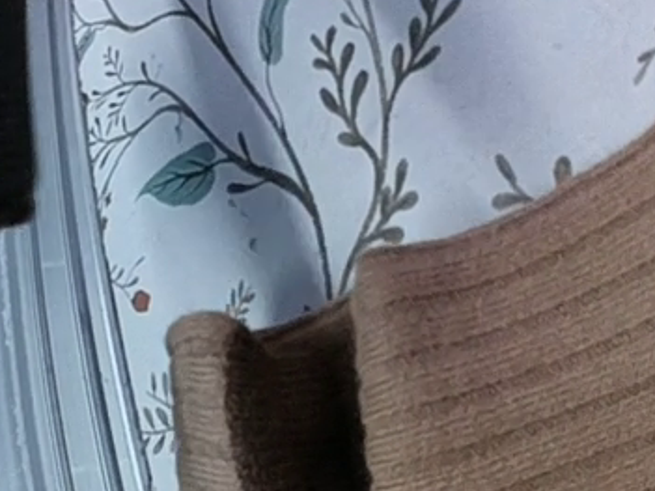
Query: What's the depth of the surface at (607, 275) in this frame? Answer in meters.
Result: 0.073 meters.
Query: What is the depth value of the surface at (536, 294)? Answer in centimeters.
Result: 7.8 centimeters.
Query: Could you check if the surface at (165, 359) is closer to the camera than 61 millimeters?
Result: No.
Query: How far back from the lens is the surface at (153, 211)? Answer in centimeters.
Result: 15.6 centimeters.
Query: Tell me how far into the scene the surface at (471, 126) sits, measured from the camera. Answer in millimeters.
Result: 97 millimeters.
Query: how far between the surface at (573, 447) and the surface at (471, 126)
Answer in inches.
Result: 2.0 inches.
